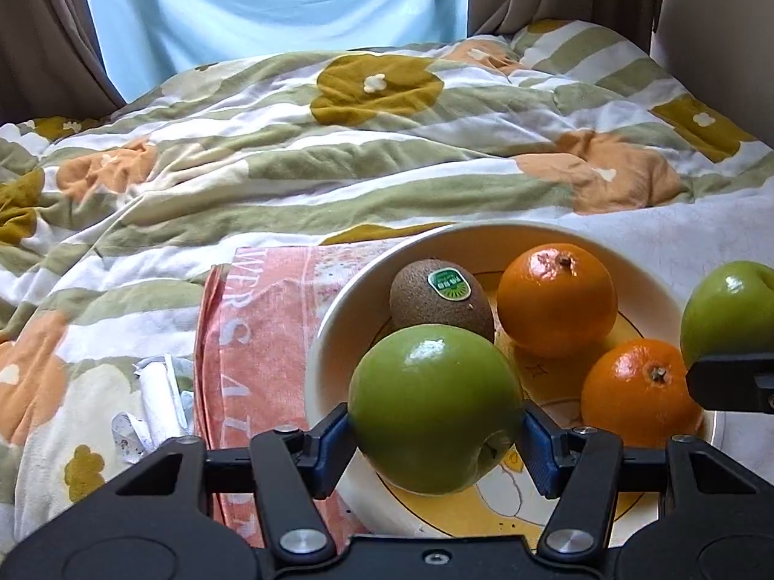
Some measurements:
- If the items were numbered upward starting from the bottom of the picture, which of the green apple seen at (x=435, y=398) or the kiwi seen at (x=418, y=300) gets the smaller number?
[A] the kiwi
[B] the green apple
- [B] the green apple
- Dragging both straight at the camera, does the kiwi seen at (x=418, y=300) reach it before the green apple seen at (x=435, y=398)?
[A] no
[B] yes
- [A] no
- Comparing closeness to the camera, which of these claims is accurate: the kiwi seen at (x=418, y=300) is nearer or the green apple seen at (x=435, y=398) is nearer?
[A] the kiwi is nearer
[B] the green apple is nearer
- [B] the green apple is nearer
